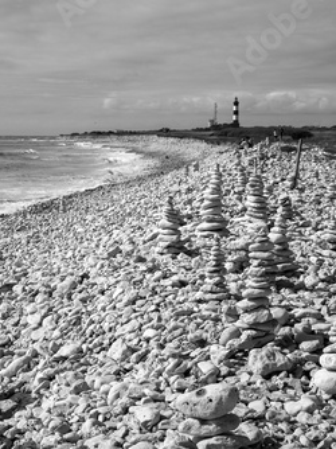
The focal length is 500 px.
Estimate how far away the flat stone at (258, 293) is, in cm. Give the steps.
Edge pixels: (241, 292), (269, 294)
Actual size ≈ 35.9 cm
Apparent size = √((269 − 241)² + (294 − 292)²) = 28 px
Depth = focal length × actual size / apparent size = 500 × 35.9 / 28 = 641.1 cm
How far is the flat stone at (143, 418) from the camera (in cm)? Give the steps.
Edge pixels: (130, 412), (160, 412)
Actual size ≈ 30.8 cm
Apparent size = 160 − 130 = 30 px
Depth = focal length × actual size / apparent size = 500 × 30.8 / 30 = 513.3 cm
